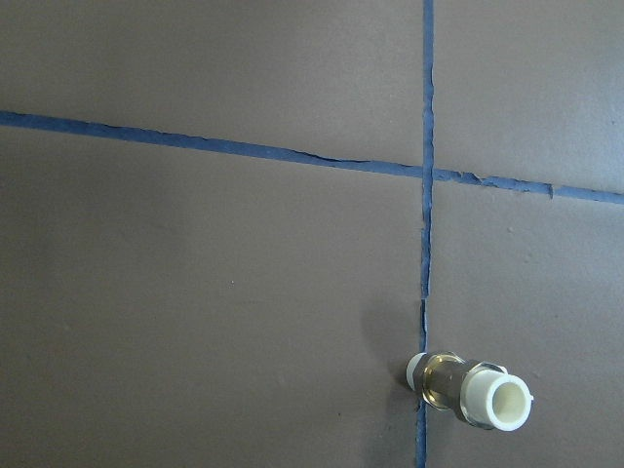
Operator: How much farther from the viewer is the point at x=607, y=309 than the point at x=254, y=55?
Robot: 6 centimeters, approximately.
Operator: Find out if the point at x=521, y=331 is farther than 20 centimeters from the camera
True or false?
Robot: True
Operator: distance from camera to the point at x=155, y=145?
Robot: About 33 centimeters from the camera.
Operator: Depth estimate for the point at x=96, y=309, please.
Robot: That's 30 centimeters.
Operator: Guess how far the point at x=285, y=203 is from the lens.
Robot: The point at x=285, y=203 sits about 35 centimeters away.
Operator: Camera-to-point at x=108, y=130 range?
Robot: I'd say 32 centimeters.
Operator: Between the point at x=607, y=309 and the point at x=521, y=331, how far is it?
Robot: 10 centimeters
